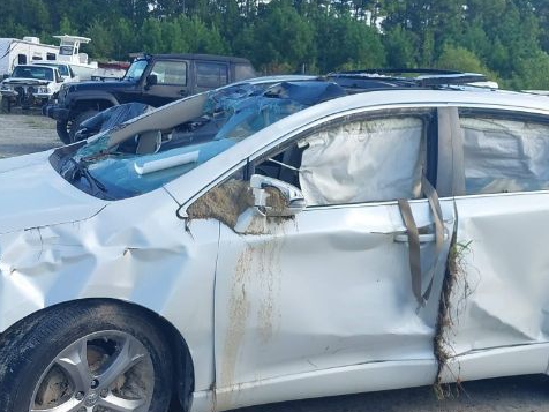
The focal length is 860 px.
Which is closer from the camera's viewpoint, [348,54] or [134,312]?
[134,312]

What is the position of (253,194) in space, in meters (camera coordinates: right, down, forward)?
(-0.10, -0.05, 3.95)

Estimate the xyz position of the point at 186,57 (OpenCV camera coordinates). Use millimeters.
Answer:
(-1803, -3034, 17839)

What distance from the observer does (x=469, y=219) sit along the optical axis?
4.41 m

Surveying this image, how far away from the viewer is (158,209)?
385 cm

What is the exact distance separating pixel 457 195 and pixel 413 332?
0.75 metres

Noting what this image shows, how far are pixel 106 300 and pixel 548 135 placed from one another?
2.68 m

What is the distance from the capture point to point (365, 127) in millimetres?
4429

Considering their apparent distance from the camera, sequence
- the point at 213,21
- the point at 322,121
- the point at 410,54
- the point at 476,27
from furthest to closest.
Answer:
1. the point at 213,21
2. the point at 476,27
3. the point at 410,54
4. the point at 322,121

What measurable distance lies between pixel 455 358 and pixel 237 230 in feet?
4.63

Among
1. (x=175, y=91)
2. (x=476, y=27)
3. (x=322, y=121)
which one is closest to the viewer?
(x=322, y=121)

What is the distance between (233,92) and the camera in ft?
17.9

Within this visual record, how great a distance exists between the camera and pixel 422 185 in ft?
14.6

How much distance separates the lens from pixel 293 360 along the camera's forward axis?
161 inches

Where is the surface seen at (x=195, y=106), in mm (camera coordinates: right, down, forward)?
(-492, -616, 5423)

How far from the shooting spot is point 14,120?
2918 centimetres

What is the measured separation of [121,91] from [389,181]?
539 inches

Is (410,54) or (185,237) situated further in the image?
(410,54)

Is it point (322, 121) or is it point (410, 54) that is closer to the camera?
point (322, 121)

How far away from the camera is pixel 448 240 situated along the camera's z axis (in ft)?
14.2

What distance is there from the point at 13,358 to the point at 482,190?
2.51 m

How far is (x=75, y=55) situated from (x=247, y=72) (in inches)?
1292

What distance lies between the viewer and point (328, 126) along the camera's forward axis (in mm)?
4328
